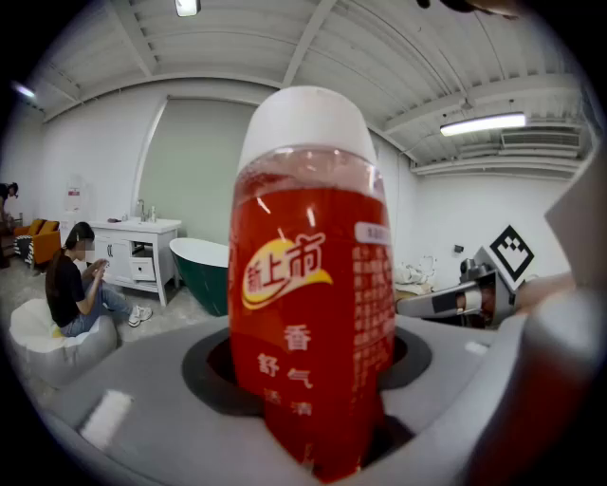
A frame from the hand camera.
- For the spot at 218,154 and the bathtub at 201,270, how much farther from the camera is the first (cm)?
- 52.1 cm more distance.
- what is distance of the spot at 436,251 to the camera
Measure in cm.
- The depth is 218.4 cm.
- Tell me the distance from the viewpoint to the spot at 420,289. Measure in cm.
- The spot at 420,289 sits about 88.4 cm away.
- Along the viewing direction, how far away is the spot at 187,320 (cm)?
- Around 95.4 cm.
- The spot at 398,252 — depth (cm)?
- Its depth is about 266.0 cm.
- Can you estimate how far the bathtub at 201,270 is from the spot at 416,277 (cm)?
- Approximately 165.2 cm.
